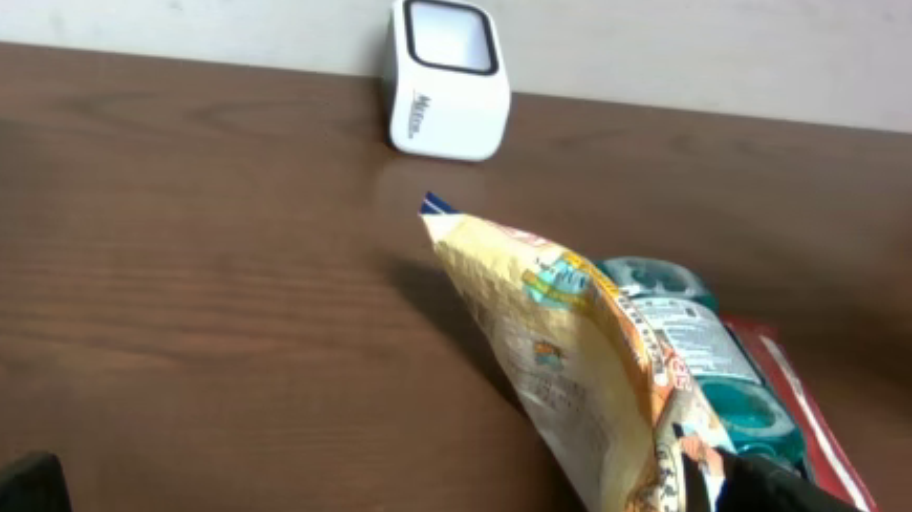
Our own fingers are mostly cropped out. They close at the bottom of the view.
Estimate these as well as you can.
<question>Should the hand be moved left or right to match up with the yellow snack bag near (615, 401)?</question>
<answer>right</answer>
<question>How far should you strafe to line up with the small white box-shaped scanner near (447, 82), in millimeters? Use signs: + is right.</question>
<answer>+43</answer>
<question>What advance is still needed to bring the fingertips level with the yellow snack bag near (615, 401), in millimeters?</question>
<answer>126</answer>
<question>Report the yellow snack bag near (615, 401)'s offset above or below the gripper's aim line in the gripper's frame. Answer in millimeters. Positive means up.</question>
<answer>-84</answer>
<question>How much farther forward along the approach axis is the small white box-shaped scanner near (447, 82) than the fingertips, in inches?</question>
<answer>16.9</answer>
